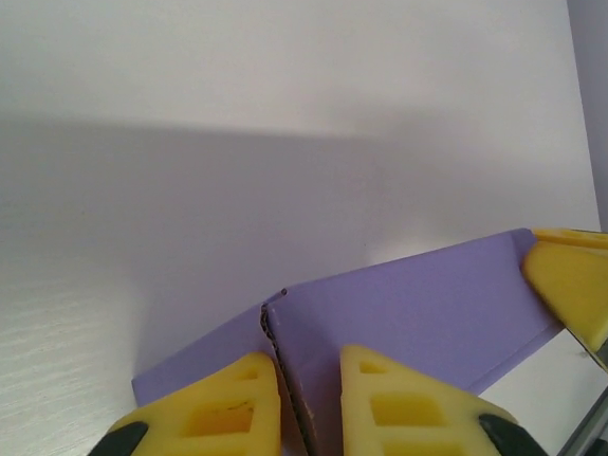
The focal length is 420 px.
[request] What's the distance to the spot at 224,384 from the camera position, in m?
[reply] approx. 0.076 m
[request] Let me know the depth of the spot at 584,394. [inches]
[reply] approx. 18.5 in
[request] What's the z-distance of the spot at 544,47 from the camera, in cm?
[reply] approx. 48.5 cm
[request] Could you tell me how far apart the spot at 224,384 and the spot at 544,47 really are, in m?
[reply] approx. 0.561 m
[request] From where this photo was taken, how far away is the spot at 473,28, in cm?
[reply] approx. 36.3 cm
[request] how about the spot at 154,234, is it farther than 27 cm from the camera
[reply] no
